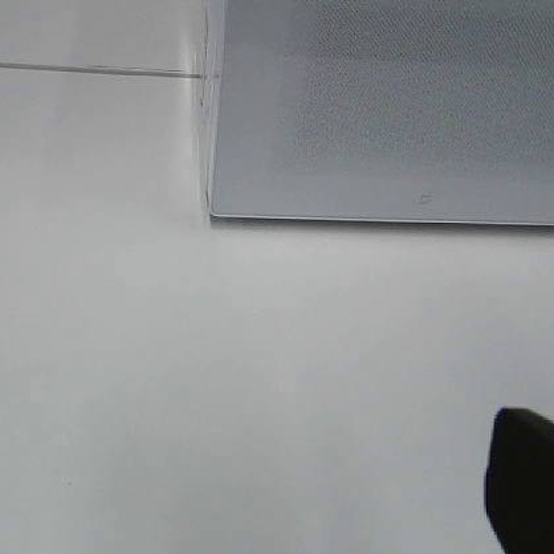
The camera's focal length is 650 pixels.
Input: Please report the left/right offset of the white microwave seen at (442,111) from the gripper. Give it in metres. Format: JSON Positive means right.
Output: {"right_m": 0.156}
Input: how far till the fingertips are even with the white microwave seen at (442,111)
Give it in metres. Format: JSON
Output: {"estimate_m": 0.377}
